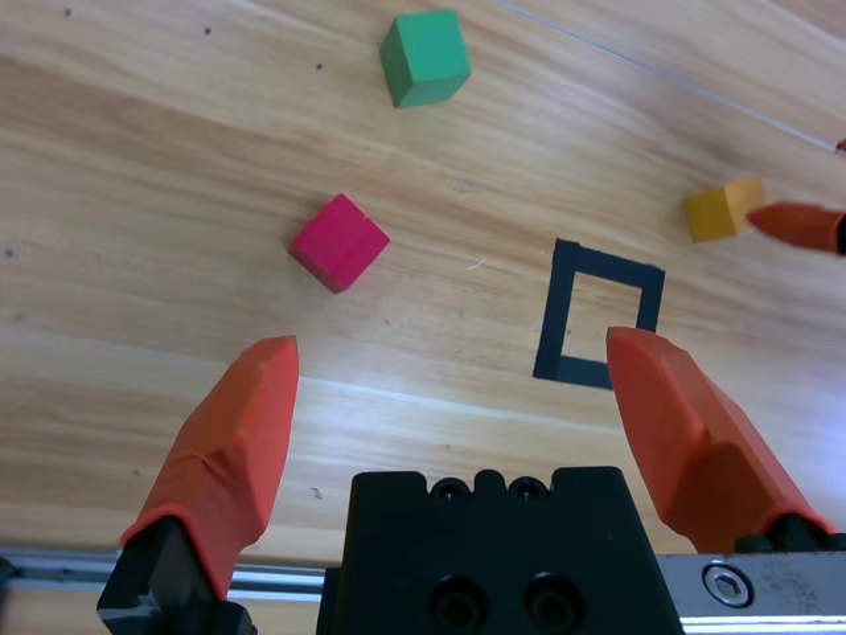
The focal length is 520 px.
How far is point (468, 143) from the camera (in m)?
0.359
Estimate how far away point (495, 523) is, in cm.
7.2
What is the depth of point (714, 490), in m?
0.096
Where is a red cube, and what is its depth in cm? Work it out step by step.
Location: (341, 241)
Edges: (312, 219), (366, 268)
Size in the image = √((366 - 312)² + (268 - 219)²) = 73 px
Real size ≈ 4.0 cm
Distance = focal length · real size / size in the image = 520 · 4.0 / 73 = 28.5 cm
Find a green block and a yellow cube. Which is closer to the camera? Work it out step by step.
Green block: pixel (424, 49), depth ≈ 30.7 cm
Yellow cube: pixel (718, 212), depth ≈ 39.1 cm
Compare the depths: 30.7 < 39.1
Closer: green block
